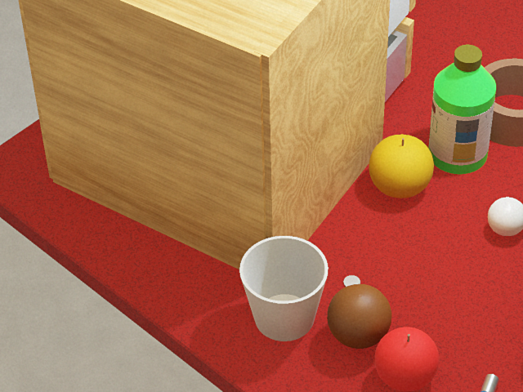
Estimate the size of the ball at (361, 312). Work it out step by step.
Real size ≈ 6.5 cm
Endpoints: (336, 338), (381, 293)
Size in pixels = √((381 - 336)² + (338 - 293)²) = 64 px
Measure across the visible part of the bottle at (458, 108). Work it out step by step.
Real size ≈ 6.7 cm
Endpoints: (432, 106), (492, 112)
Size in pixels = √((492 - 432)² + (112 - 106)²) = 60 px
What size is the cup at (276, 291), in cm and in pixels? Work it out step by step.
Real size ≈ 10.7 cm
Endpoints: (264, 335), (293, 237)
Size in pixels = √((293 - 264)² + (335 - 237)²) = 102 px
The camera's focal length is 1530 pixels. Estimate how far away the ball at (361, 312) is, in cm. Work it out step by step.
Depth = focal length × real size / size in pixels = 1530 × 6.5 / 64 = 155.4 cm
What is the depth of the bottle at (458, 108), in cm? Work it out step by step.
Depth = focal length × real size / size in pixels = 1530 × 6.7 / 60 = 170.8 cm
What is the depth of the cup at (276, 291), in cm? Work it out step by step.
Depth = focal length × real size / size in pixels = 1530 × 10.7 / 102 = 160.5 cm
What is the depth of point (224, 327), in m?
1.612
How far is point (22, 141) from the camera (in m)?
1.806
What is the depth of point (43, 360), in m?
2.715
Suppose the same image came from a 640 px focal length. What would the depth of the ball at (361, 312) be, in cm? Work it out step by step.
Depth = focal length × real size / size in pixels = 640 × 6.5 / 64 = 65.0 cm
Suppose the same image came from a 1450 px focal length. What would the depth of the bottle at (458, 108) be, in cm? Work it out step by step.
Depth = focal length × real size / size in pixels = 1450 × 6.7 / 60 = 161.9 cm
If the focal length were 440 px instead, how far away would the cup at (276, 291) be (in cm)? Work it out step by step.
Depth = focal length × real size / size in pixels = 440 × 10.7 / 102 = 46.2 cm
